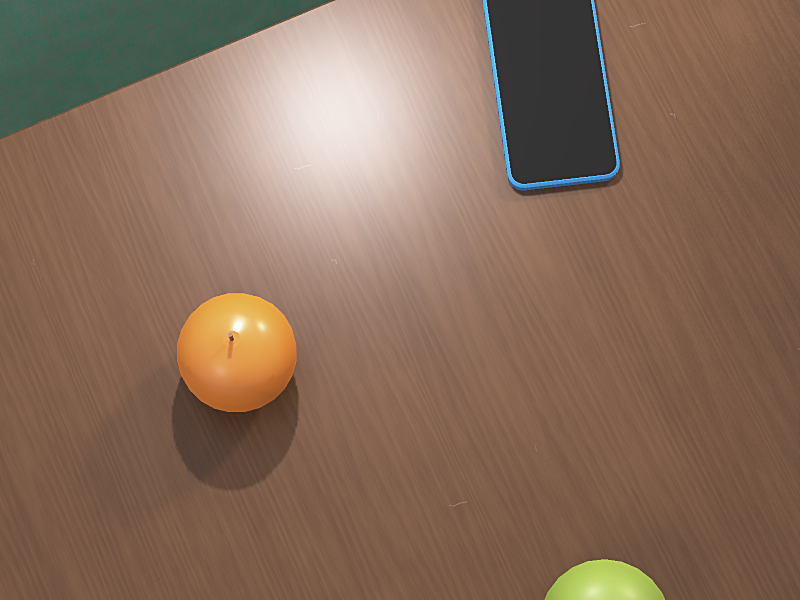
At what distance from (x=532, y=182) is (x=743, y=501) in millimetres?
232

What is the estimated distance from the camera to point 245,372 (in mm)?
1073

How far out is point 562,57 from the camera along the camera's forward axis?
1.18 metres

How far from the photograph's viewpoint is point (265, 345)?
107.7 cm

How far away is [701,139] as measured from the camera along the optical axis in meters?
1.17

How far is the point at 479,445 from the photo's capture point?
1.12 meters

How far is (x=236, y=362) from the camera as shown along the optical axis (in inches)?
42.20

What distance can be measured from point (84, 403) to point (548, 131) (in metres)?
0.33

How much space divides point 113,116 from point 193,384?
7.82 inches

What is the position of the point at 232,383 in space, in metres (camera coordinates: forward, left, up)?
(1.075, 0.096, -0.048)

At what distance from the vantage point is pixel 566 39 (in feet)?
3.88

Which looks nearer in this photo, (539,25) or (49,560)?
(49,560)

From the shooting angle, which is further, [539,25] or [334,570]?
[539,25]

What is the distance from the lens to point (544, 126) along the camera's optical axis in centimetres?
116.7

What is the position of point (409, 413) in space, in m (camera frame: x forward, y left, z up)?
(1.128, -0.006, -0.068)

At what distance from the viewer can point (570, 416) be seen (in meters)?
1.13

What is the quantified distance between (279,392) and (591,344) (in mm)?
193

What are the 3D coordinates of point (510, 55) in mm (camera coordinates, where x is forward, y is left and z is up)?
(1180, -70, 154)

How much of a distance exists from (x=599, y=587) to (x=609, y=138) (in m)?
0.29

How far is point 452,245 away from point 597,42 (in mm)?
160
